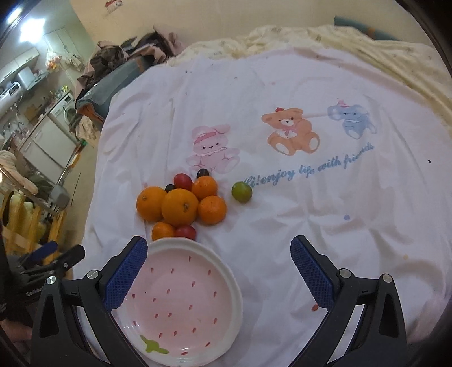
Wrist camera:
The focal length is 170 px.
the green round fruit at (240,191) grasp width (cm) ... 3.4
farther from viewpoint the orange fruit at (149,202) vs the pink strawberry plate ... orange fruit
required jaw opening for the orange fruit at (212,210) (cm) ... 4.4
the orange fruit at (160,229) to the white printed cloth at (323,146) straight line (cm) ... 32.0
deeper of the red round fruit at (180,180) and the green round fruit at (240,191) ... red round fruit
